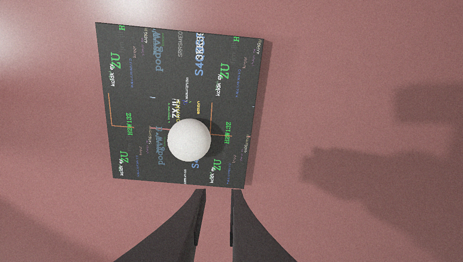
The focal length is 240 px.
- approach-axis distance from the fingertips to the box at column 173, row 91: 6 inches
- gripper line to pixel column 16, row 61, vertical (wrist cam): 2 inches up
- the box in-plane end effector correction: 2 inches left, 1 inch up
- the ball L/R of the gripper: left
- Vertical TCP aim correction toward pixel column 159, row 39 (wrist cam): up
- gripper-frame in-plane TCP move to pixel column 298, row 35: 3 inches right, 3 inches up
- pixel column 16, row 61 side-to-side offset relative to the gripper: 9 inches left
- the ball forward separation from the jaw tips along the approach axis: 4 inches
